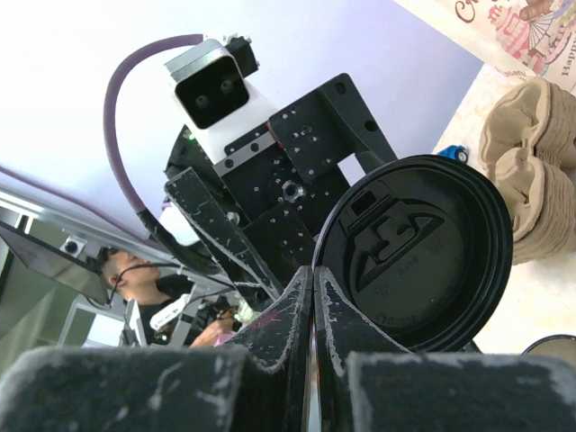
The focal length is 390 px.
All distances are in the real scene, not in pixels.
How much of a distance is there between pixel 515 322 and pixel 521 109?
0.26 metres

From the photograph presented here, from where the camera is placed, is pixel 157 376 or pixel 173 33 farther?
pixel 173 33

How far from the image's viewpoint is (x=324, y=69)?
77.2 centimetres

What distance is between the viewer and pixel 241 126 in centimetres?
26.8

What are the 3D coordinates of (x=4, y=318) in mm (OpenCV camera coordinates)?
(-2514, 912, 3690)

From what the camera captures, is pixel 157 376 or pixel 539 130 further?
pixel 539 130

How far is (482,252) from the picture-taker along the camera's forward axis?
0.17 meters

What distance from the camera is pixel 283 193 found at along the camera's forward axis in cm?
27.0

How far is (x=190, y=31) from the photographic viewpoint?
2.421ft

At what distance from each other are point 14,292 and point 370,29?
3.99 metres

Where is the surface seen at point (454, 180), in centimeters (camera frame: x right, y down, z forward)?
(6.9, -1.5, 15.6)

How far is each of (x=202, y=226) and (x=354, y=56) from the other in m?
0.65

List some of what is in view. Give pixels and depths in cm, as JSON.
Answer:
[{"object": "lid", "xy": [416, 253], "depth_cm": 16.8}]

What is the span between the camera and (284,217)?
0.26 meters

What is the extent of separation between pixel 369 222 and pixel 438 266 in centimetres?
4.2

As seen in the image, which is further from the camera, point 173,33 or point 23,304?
point 23,304

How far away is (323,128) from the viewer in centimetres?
25.7

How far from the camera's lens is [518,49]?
45.3cm
